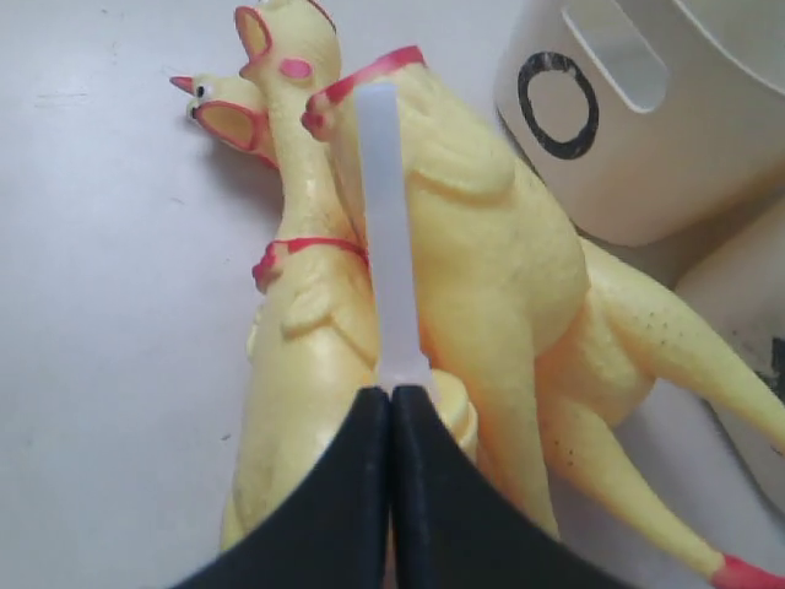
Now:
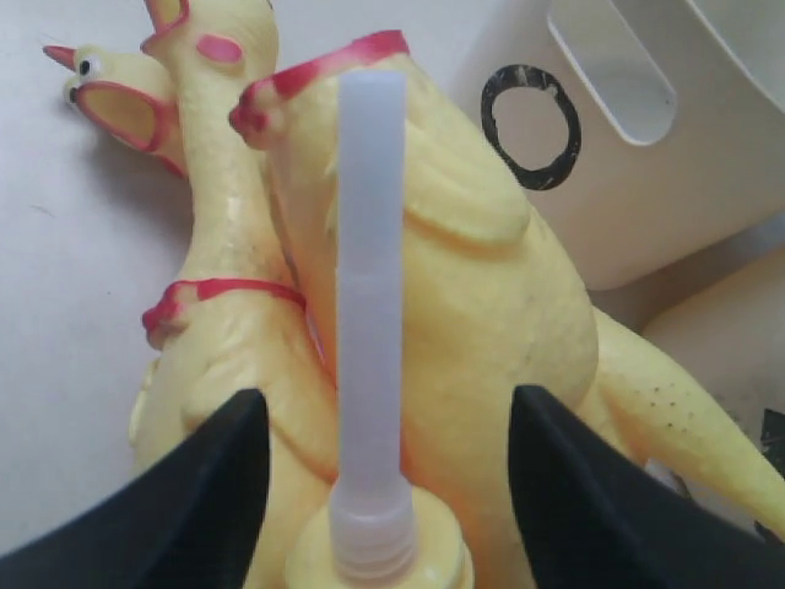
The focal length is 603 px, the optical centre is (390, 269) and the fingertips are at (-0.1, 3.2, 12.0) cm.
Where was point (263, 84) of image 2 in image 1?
[319, 95]
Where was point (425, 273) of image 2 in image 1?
[435, 218]
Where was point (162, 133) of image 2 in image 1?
[258, 136]
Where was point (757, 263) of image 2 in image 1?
[764, 217]
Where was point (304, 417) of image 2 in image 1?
[364, 330]
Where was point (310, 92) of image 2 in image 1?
[351, 98]
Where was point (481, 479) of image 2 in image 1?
[482, 362]
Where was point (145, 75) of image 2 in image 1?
[244, 93]
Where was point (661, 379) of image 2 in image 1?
[656, 306]
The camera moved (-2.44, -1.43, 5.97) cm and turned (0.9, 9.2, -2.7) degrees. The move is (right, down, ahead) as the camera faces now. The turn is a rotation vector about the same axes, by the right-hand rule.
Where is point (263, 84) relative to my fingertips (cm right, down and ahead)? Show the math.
Match in image 1: (319, 95)
Lens distortion: small
With the camera's turn undone = (319, 95) rotated by (-0.9, -9.2, 2.7) degrees = (227, 94)
Shift in x = 227 - 263 = -36 px
Pixels from centre = 227 - 390 = -163 px
Depth = (focal length * move right - pixels from centre * move ahead) / shift = (603 * (-2.44) - (-163) * 5.97) / (-36) = (-1471.32 - (-973.11)) / (-36) = -498.21 / (-36) = 13.8 cm
Right of the camera = (x - centre x) * depth / focal length = (263 - 390) * 13.8 / 603 = -2.9 cm
Down from the camera = (y - centre y) * depth / focal length = (84 - 269) * 13.8 / 603 = -4.2 cm
Offset = (right, down, depth) - fingertips = (-2.9, -4.2, 13.8) - (-0.1, 3.2, 12.0) = (-2.8, -7.4, 1.8) cm
Between the fingers? no
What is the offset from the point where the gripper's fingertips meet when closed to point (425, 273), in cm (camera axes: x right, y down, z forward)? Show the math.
Match in image 1: (435, 218)
Lens distortion: small
With the camera's turn undone = (435, 218) rotated by (-0.9, -9.2, 2.7) degrees = (340, 227)
Shift in x = 340 - 425 = -85 px
Pixels from centre = 340 - 390 = -50 px
Depth = (focal length * move right - pixels from centre * move ahead) / shift = (603 * (-2.44) - (-50) * 5.97) / (-85) = (-1471.32 - (-298.5)) / (-85) = -1172.82 / (-85) = 13.8 cm
Right of the camera = (x - centre x) * depth / focal length = (425 - 390) * 13.8 / 603 = 0.8 cm
Down from the camera = (y - centre y) * depth / focal length = (273 - 269) * 13.8 / 603 = 0.1 cm
Offset = (right, down, depth) - fingertips = (0.8, 0.1, 13.8) - (-0.1, 3.2, 12.0) = (0.9, -3.1, 1.8) cm
Between the fingers? no
